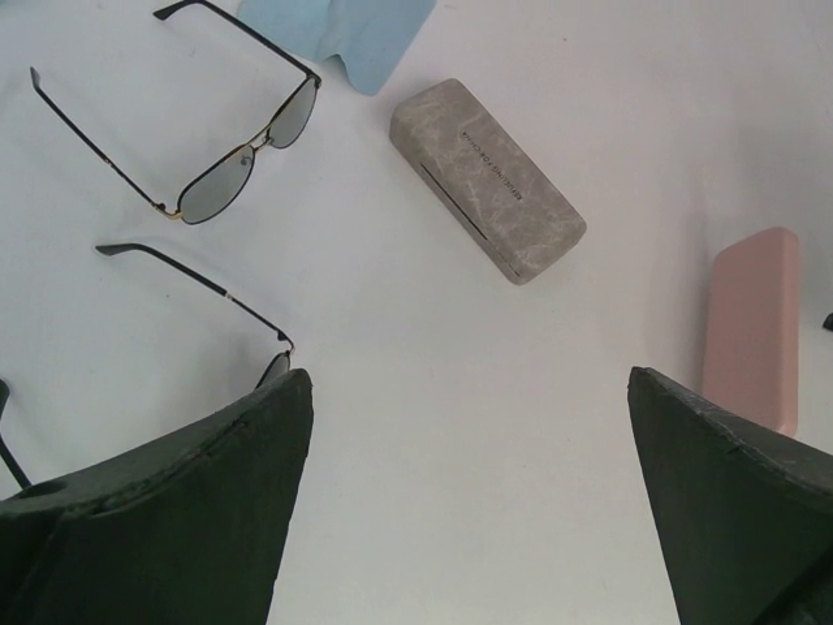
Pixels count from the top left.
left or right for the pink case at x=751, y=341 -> right
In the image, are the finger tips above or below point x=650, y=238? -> below
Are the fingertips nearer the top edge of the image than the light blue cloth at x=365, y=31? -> no
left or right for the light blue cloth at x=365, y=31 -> left
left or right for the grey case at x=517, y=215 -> right
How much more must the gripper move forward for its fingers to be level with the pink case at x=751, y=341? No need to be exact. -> about 15cm
